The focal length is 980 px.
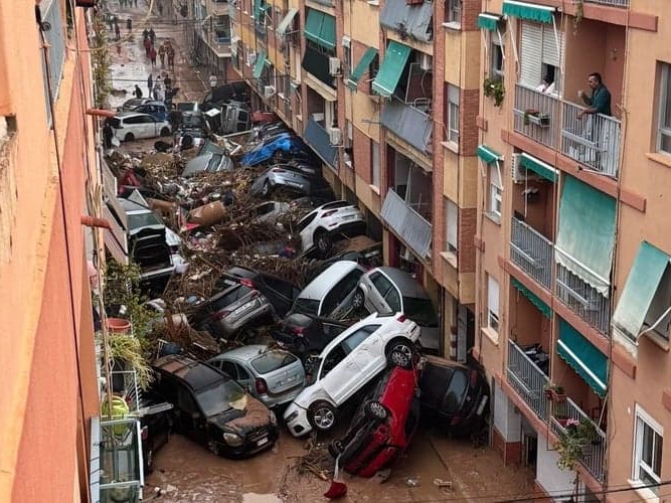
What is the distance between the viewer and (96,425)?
9551 millimetres

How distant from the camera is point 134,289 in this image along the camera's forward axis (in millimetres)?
23794

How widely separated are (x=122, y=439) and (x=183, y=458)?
1035cm

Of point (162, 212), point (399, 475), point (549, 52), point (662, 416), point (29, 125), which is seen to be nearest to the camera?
point (29, 125)

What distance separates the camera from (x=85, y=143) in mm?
14655

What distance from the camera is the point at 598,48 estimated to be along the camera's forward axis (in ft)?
53.9

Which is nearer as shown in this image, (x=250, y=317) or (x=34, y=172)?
(x=34, y=172)

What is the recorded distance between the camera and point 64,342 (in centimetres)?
578

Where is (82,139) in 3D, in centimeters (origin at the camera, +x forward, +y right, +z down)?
(1376, -352, -156)

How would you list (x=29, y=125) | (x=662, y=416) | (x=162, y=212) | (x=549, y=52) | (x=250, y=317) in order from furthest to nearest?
(x=162, y=212)
(x=250, y=317)
(x=549, y=52)
(x=662, y=416)
(x=29, y=125)

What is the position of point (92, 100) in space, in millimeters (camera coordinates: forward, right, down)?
(22039, -5437, -3382)

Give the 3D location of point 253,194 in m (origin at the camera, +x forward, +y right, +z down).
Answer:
(37.69, -3.16, -2.18)

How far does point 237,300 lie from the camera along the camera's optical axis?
2708 cm

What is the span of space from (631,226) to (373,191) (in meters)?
15.6

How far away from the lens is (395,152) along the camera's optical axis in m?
27.9

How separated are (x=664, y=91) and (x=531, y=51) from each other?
4.82 m

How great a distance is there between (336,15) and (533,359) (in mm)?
16729

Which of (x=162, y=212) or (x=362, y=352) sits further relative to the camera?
(x=162, y=212)

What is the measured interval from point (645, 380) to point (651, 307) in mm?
1182

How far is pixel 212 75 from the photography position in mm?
67850

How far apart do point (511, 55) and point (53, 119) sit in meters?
13.4

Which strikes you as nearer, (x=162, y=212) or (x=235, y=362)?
(x=235, y=362)

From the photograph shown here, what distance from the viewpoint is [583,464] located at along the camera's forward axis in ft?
53.9
